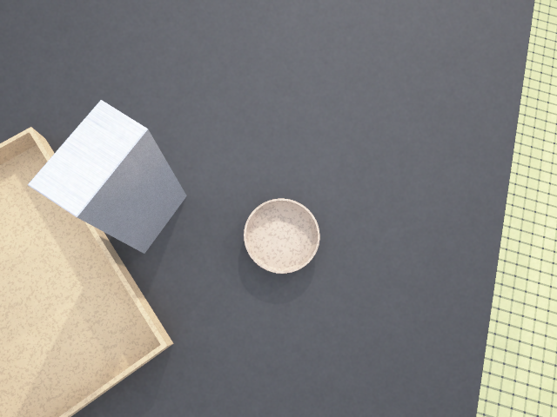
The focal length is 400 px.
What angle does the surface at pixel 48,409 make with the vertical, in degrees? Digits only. 90
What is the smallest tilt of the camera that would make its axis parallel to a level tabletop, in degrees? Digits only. 75
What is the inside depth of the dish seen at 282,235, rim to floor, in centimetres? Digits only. 1.3
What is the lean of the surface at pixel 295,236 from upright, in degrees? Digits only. 90
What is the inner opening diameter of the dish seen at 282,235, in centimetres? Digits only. 7.6
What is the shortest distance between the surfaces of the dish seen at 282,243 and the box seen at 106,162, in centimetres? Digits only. 7.4
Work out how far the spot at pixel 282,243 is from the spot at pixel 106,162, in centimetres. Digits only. 21.0
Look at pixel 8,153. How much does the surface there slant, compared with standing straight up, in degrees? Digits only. 0
